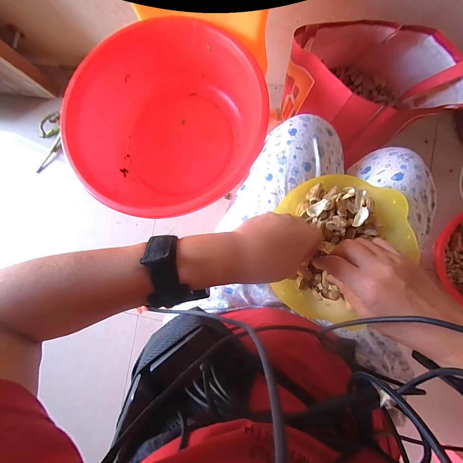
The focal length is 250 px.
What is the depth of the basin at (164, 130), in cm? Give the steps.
Opposite edges: (60, 117), (268, 117)
Real span ≈ 40.9 cm
Span in pixels = 268 - 60 = 208 px
Depth = focal length · real span / span in pixels = 250 · 40.9 / 208 = 49.2 cm
